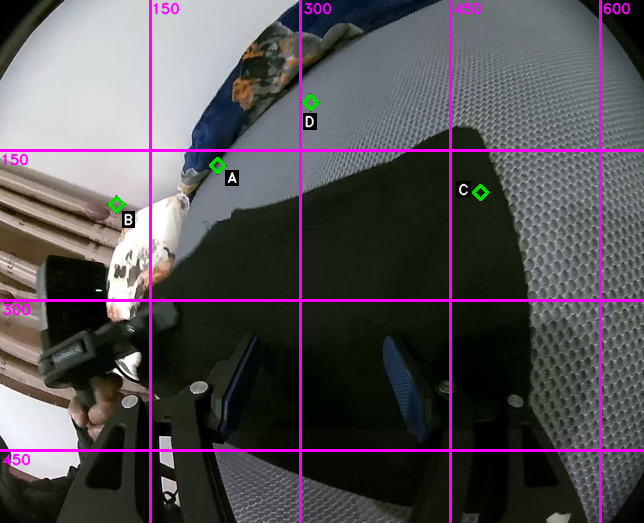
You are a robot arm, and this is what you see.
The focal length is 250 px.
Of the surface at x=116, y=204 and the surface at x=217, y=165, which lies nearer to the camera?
surface at x=217, y=165
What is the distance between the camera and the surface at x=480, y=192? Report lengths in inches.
4.6
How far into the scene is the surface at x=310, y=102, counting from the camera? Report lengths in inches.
13.0
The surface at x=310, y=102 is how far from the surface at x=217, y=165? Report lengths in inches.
14.6
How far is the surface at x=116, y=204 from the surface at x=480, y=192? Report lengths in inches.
52.2
